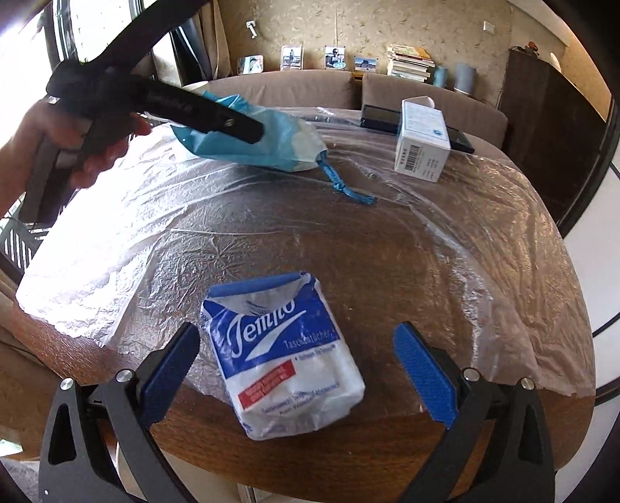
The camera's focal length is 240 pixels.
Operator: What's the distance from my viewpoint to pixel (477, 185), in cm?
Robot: about 19.4cm
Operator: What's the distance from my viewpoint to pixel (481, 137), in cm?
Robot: about 95.4cm
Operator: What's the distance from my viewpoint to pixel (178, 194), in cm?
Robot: about 20.5cm
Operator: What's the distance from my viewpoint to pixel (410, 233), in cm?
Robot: about 15.8cm
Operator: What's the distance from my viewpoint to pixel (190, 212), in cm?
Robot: about 18.7cm
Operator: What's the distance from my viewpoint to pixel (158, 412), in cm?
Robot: about 6.1cm
